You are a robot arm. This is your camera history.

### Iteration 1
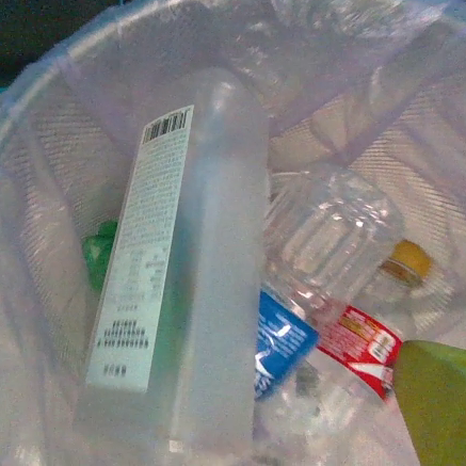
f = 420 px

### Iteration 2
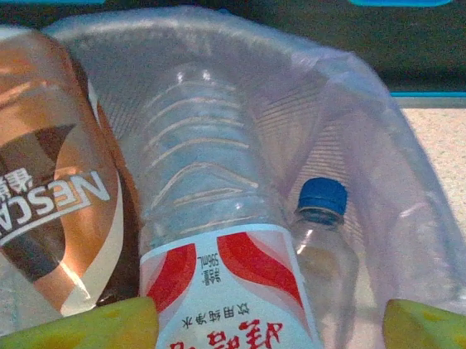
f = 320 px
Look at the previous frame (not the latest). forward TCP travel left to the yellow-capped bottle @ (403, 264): 14.3 cm
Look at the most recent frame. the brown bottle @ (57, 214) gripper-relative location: 7.5 cm left, then 1.6 cm up, then 2.9 cm forward
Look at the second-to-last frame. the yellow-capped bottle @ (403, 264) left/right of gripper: right
